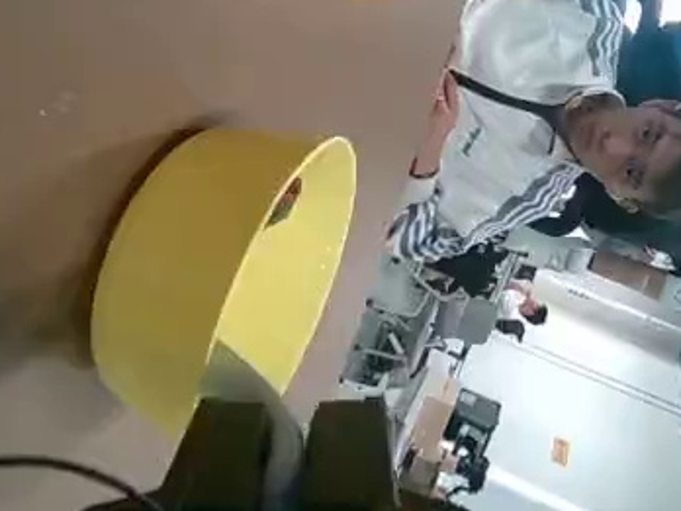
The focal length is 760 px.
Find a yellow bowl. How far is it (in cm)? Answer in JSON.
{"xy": [198, 271], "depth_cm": 20.6}
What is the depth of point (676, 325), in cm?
651.4
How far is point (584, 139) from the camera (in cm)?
127.4
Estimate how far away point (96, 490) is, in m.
0.291
